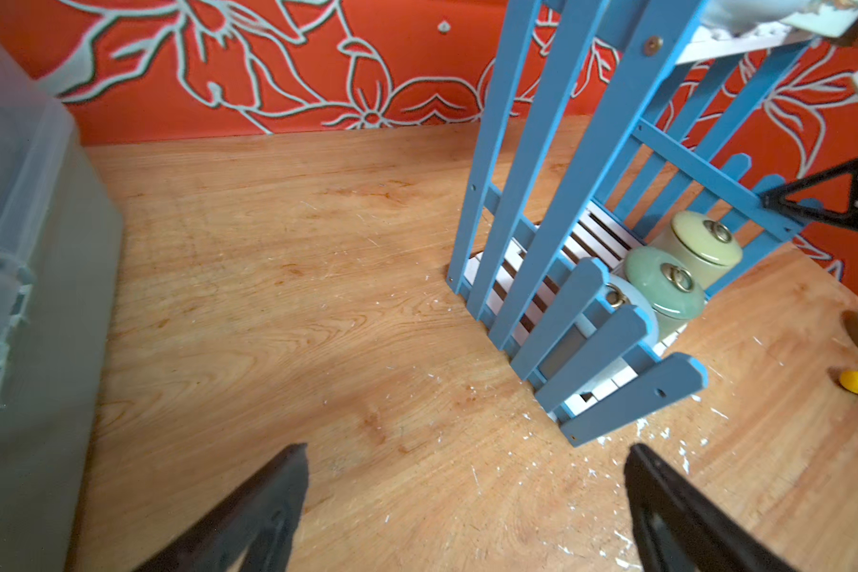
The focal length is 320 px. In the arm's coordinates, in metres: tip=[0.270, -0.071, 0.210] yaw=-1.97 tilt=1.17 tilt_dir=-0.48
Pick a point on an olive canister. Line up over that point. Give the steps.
Olive canister: pixel (697, 239)
Going straight down, the gripper lands at: (413, 521)
Offset right in the picture: about 0.271 m
Offset up in the picture: about 0.224 m
Picture right, in the arm's axes = (cos(yaw), sin(yaw)) = (cos(-1.97), sin(-1.97)) = (-0.389, -0.921)
Picture up, in the arm's axes = (-sin(yaw), cos(yaw)) = (0.921, -0.389)
Move = offset right * picture right + offset up * picture up = 0.271 * (-0.389, -0.921) + 0.224 * (0.921, -0.389) = (0.101, -0.337) m
Target = tip + move = (0.270, -0.071) + (0.101, -0.337) = (0.371, -0.408) m
Length of the move = sqrt(0.101^2 + (-0.337)^2) = 0.352 m
Lined up to begin with (within 0.02 m)? 0.352 >= 0.02, so no
